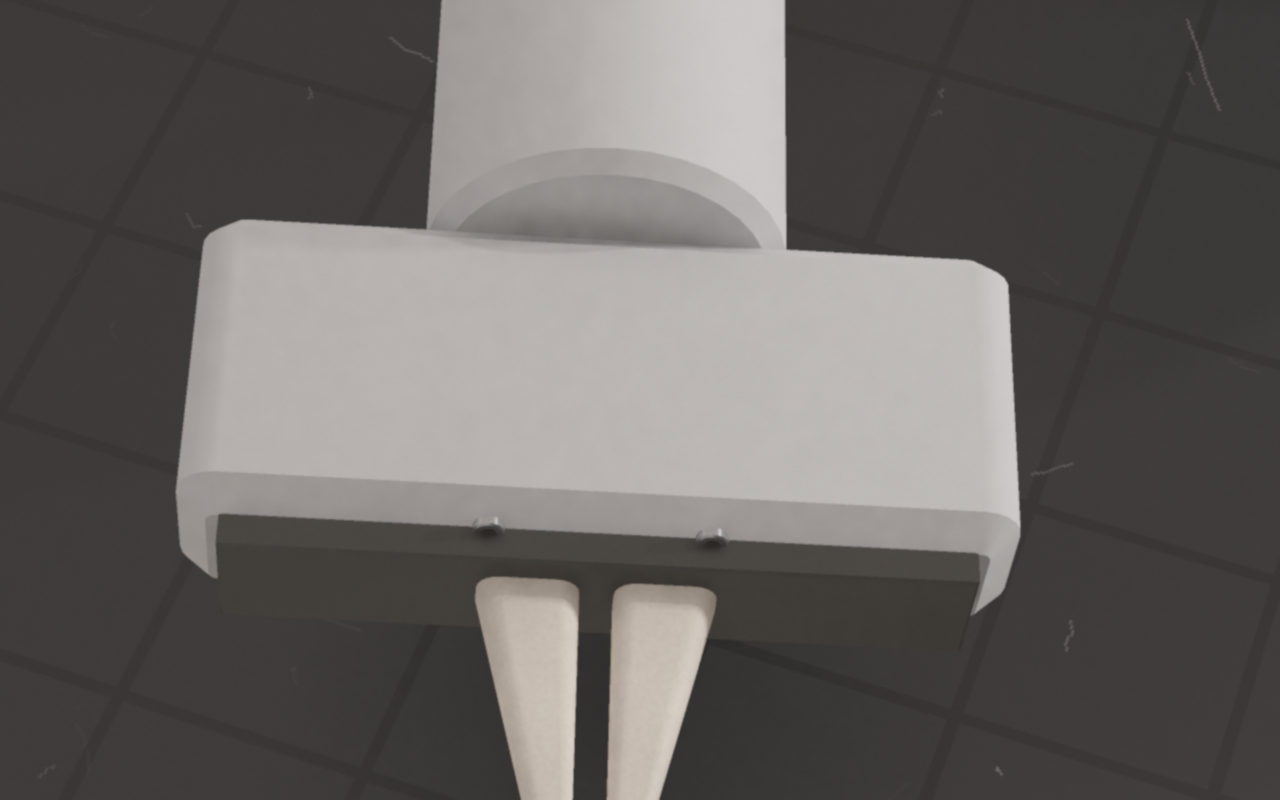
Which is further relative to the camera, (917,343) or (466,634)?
(466,634)

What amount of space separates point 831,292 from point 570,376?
0.148 ft

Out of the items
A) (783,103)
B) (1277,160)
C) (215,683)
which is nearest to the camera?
(783,103)

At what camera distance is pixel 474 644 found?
75.6 cm

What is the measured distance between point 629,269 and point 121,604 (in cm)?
24.9

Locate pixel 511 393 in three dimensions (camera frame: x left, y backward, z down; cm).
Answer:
(2.0, -53.4, -0.1)

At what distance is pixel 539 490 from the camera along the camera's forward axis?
1.723ft

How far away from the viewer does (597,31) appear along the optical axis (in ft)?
1.826

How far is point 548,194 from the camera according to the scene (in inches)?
21.59

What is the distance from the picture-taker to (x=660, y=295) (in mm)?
547

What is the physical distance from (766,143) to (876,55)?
29.3cm

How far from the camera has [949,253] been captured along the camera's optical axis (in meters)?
0.816

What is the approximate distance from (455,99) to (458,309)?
4.2cm

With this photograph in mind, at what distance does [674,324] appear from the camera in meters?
0.544

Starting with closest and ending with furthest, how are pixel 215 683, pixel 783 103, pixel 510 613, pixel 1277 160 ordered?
1. pixel 510 613
2. pixel 783 103
3. pixel 215 683
4. pixel 1277 160

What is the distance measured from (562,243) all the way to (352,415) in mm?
47

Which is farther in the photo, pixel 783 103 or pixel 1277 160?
pixel 1277 160

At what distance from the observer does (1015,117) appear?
33.05 inches

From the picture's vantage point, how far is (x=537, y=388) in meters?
0.535

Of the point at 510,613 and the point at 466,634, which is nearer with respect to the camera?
the point at 510,613

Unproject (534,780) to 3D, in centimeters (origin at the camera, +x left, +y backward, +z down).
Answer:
(1.5, -50.9, 5.6)

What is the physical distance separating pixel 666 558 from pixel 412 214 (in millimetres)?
311

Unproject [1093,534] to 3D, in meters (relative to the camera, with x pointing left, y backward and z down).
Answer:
(-0.101, -0.772, 0.030)
